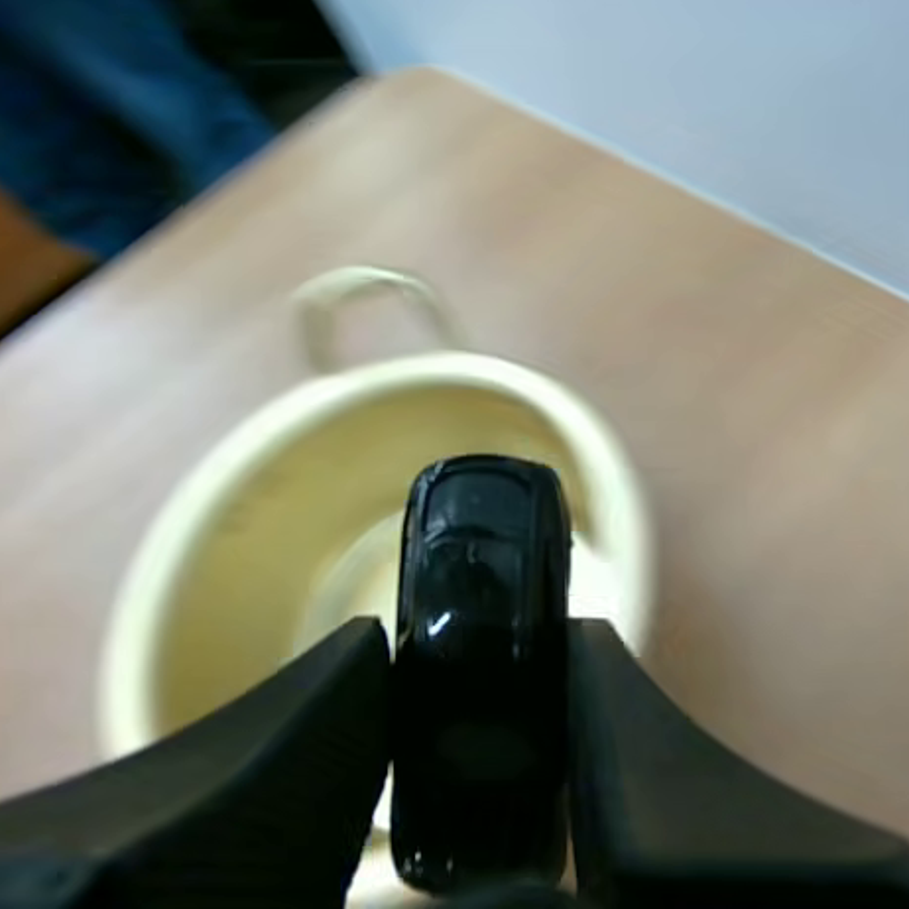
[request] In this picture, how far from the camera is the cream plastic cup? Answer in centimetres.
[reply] 26.0 cm.
